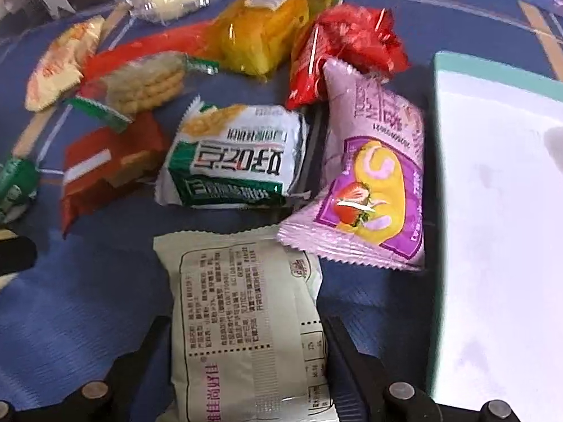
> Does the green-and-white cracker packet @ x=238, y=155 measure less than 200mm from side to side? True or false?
true
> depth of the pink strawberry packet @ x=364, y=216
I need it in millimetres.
approximately 118mm
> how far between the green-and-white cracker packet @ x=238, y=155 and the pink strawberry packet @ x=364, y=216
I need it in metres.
approximately 0.067m
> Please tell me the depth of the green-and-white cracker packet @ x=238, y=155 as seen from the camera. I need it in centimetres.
approximately 15.7cm
